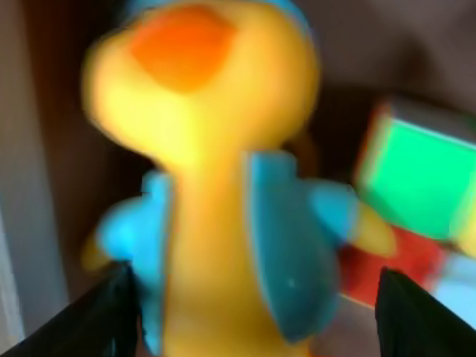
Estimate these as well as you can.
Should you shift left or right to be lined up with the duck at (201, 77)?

left

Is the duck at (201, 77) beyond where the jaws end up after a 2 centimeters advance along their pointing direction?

No.

